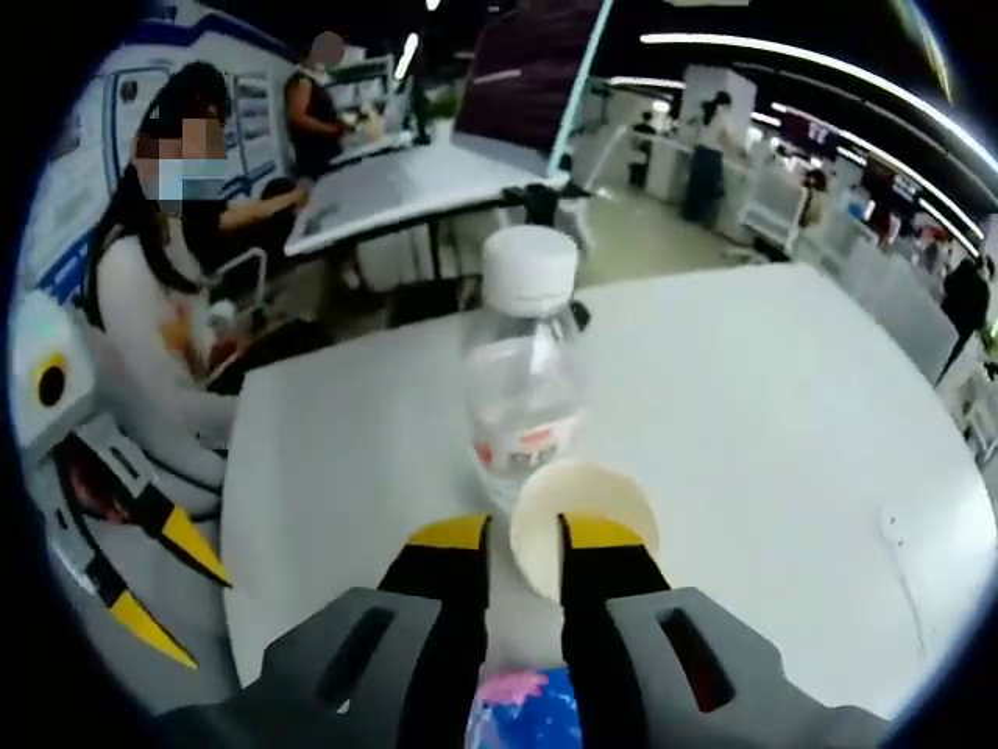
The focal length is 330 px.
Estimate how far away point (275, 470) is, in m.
0.219
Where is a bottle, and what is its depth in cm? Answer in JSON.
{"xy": [521, 339], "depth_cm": 11.3}
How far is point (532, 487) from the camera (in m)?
0.142
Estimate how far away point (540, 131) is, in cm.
25.3
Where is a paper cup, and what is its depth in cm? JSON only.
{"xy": [566, 484], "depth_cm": 14.5}
